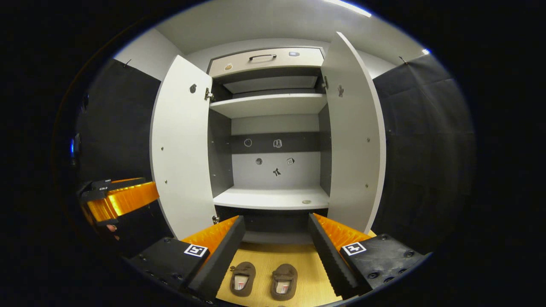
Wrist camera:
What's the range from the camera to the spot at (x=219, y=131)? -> roughly 24.1 inches
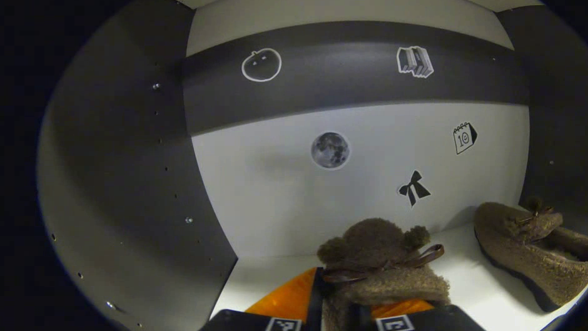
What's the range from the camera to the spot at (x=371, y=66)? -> roughly 6.5 inches
